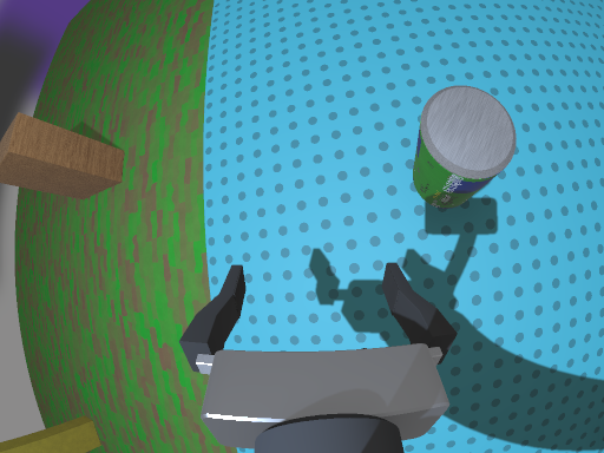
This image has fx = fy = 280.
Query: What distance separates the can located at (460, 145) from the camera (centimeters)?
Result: ~15 centimeters
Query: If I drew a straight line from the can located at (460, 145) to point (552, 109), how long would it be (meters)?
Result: ~0.23 meters
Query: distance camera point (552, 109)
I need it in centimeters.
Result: ~22 centimeters
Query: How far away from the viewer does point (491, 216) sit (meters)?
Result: ~0.24 meters
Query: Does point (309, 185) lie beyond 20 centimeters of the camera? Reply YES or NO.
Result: YES
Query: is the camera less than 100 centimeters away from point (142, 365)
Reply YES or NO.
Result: NO
